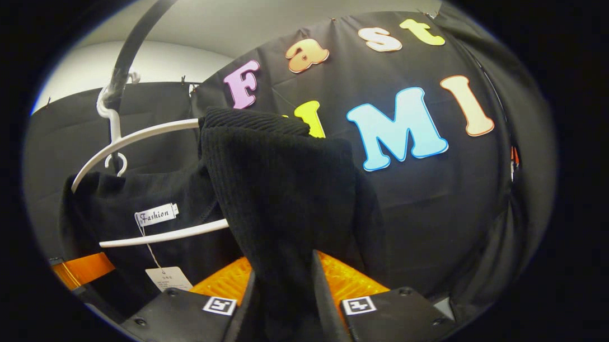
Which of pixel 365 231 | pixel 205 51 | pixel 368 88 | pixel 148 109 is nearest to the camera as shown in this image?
pixel 365 231

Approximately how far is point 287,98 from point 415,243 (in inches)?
37.49

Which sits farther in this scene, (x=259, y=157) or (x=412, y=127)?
(x=412, y=127)

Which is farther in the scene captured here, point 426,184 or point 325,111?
point 325,111

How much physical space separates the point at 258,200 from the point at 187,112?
4.218 feet

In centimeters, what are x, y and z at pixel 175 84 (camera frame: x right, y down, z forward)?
(-94.8, -76.7, 93.7)

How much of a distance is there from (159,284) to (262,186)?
170 millimetres

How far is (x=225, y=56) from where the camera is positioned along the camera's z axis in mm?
2033

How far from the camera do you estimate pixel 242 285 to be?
8.1 centimetres

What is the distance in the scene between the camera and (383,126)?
63.6 cm

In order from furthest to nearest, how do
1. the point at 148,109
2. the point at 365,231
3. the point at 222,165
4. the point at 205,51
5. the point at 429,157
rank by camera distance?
1. the point at 205,51
2. the point at 148,109
3. the point at 429,157
4. the point at 365,231
5. the point at 222,165

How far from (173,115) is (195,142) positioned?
29.8cm

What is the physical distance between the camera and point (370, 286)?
77 millimetres

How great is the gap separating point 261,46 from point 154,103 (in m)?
0.84

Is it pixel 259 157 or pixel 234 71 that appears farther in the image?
pixel 234 71

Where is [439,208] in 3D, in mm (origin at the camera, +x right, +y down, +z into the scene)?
(530, 157, 535)

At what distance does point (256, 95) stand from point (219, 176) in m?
0.94

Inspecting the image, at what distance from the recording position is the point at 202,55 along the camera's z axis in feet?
5.68

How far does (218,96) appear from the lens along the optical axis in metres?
0.97

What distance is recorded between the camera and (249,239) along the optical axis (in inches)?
4.11

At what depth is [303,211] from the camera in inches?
4.97

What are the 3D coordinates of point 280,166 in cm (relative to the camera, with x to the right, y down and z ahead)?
(-1.6, -0.3, 12.0)

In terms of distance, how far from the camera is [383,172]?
0.65 meters
